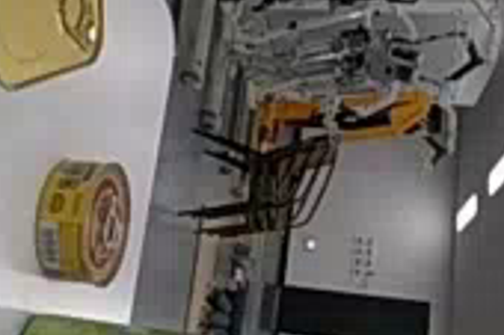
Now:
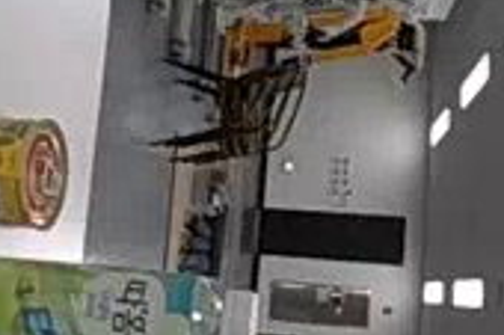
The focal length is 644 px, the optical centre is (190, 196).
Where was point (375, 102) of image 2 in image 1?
[402, 183]
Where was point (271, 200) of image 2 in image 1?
[292, 277]
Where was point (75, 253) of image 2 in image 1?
[124, 316]
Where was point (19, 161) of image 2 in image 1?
[83, 206]
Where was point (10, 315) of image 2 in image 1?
out of view
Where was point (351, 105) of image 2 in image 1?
[377, 186]
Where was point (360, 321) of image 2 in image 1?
out of view
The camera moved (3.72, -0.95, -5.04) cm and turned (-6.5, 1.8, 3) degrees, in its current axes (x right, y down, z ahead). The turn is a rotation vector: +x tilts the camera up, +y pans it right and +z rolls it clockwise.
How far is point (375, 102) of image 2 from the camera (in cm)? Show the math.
Same point in image 1: (402, 183)
Lens distortion: small
With the camera's turn undone = (402, 183) rotated by (6.5, -1.8, -3) degrees = (379, 99)
Parallax in x = 379 - 375 = 4 px, too small to triangulate
Depth ≈ 910.1 cm
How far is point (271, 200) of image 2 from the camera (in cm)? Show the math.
Same point in image 1: (292, 277)
Lens distortion: small
With the camera's turn undone = (292, 277) rotated by (6.5, -1.8, -3) degrees = (273, 199)
Parallax in x = 273 - 271 = 2 px, too small to triangulate
Depth ≈ 945.2 cm
